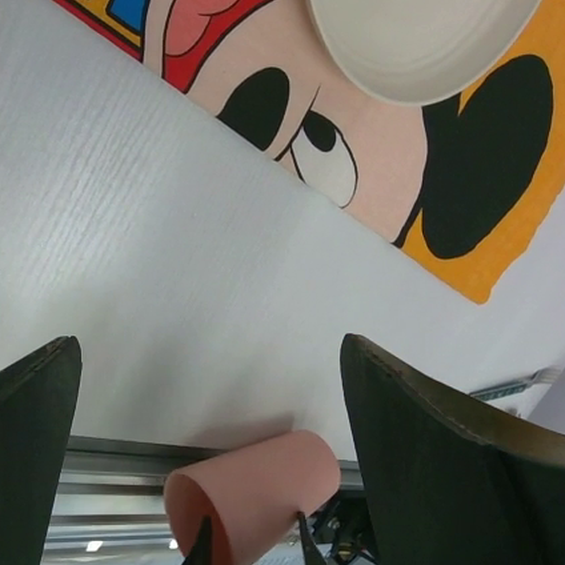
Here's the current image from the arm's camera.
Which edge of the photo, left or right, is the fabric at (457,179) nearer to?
right
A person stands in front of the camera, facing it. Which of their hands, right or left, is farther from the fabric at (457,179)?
right
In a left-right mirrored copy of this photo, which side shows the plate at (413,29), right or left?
left
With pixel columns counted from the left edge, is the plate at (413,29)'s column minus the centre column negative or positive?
positive
